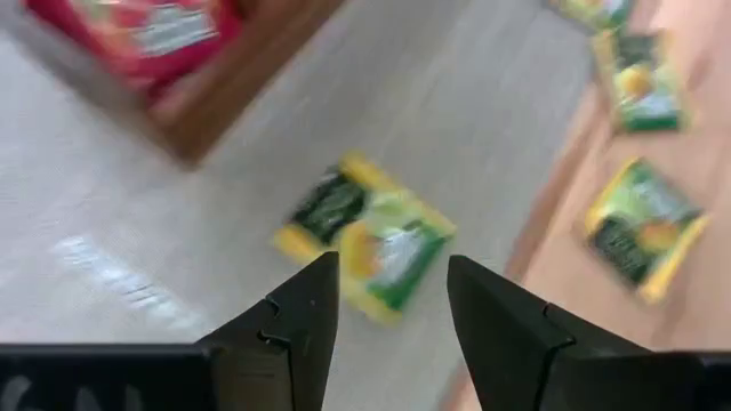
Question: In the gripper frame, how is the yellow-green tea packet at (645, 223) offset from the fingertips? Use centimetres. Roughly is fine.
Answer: 17 cm to the right, 4 cm down, 13 cm forward

